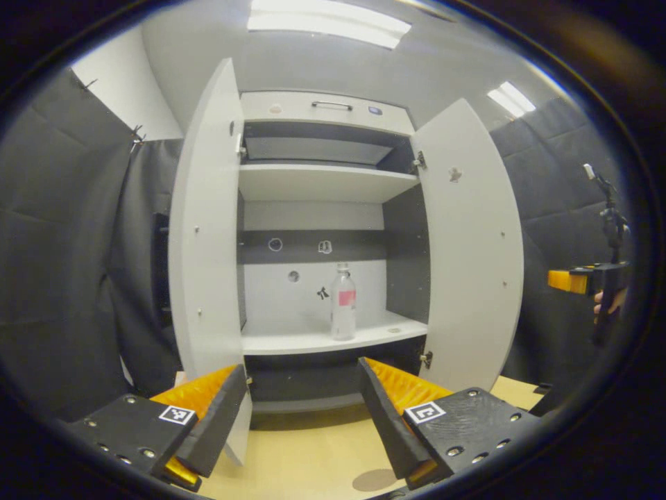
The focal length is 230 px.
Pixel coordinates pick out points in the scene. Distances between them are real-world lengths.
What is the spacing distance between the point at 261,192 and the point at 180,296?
0.55 metres

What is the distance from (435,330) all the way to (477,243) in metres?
0.27

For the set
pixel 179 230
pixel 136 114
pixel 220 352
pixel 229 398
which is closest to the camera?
pixel 229 398

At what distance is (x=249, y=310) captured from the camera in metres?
0.67

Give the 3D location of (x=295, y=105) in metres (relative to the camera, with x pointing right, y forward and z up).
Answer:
(-0.082, 0.499, 0.466)

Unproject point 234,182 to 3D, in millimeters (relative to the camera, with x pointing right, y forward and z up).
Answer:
(-200, 409, 161)

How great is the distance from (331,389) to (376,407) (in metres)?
0.55

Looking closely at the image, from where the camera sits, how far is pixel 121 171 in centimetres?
64.2

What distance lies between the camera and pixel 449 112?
1.306 feet

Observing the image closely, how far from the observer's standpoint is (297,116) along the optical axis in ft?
1.63

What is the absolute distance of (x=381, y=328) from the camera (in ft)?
1.92

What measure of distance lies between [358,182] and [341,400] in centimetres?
68.4

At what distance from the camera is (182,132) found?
188.8 cm

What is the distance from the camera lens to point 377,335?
527 millimetres

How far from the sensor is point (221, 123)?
0.894 ft

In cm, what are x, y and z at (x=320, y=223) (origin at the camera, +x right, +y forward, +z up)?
(-4.3, 77.1, 10.6)

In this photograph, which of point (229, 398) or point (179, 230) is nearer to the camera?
point (229, 398)

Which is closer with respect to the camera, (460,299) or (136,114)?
(460,299)

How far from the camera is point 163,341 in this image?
65.1 cm

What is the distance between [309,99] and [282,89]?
101mm

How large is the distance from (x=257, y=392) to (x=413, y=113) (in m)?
1.12

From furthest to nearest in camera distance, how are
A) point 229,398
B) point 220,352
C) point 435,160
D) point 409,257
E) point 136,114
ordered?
point 136,114 → point 409,257 → point 435,160 → point 220,352 → point 229,398

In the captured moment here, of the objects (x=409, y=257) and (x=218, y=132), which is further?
(x=409, y=257)
